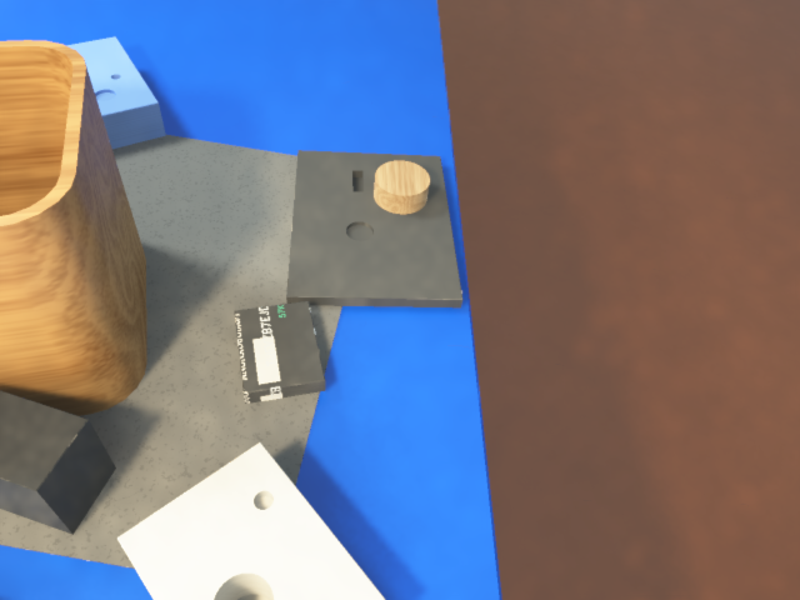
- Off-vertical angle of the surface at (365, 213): 90°
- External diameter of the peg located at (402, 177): 4 cm
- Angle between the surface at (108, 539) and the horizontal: 0°
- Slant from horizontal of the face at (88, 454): 90°
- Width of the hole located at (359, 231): 2 cm
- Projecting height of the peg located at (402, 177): 2 cm
